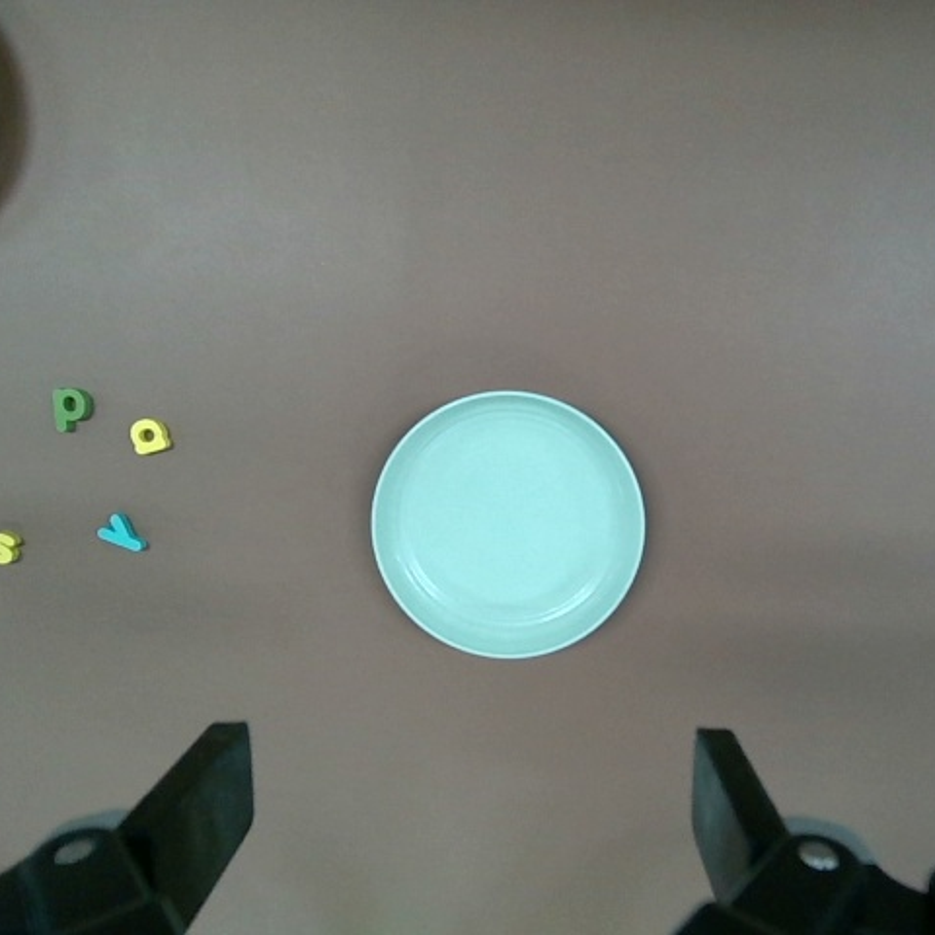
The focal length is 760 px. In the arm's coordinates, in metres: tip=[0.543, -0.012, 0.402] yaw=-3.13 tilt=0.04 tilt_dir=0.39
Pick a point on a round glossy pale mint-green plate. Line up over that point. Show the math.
Round glossy pale mint-green plate: pixel (509, 507)
Where the gripper would land: (528, 480)
Error right in the picture ≈ -0.015 m
Error up in the picture ≈ -0.020 m
Picture right, in the arm's axes = (cos(yaw), sin(yaw)) = (cos(-3.13), sin(-3.13)) = (-1.000, -0.012)
Picture up, in the arm's axes = (-sin(yaw), cos(yaw)) = (0.012, -1.000)
Move = error right · picture right + error up · picture up = -0.015 · (-1.000, -0.012) + (-0.020) · (0.012, -1.000) = (0.015, 0.020) m
New position = tip + move = (0.543, -0.012) + (0.015, 0.020) = (0.558, 0.008) m
Distance to move = √(0.015² + 0.020²) = 0.025 m
Lined up before moving (within 0.02 m)? 0.025 ≥ 0.02, so no
